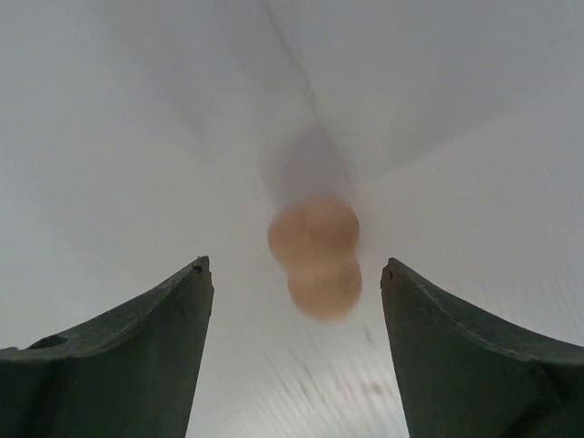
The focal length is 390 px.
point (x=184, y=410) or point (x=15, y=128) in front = point (x=184, y=410)
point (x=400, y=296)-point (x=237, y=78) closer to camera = point (x=400, y=296)
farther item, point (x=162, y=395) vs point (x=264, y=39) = point (x=264, y=39)
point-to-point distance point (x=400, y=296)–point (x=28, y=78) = 19.5 centimeters
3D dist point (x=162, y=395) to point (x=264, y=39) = 14.0 centimeters
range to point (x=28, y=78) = 18.8 centimeters
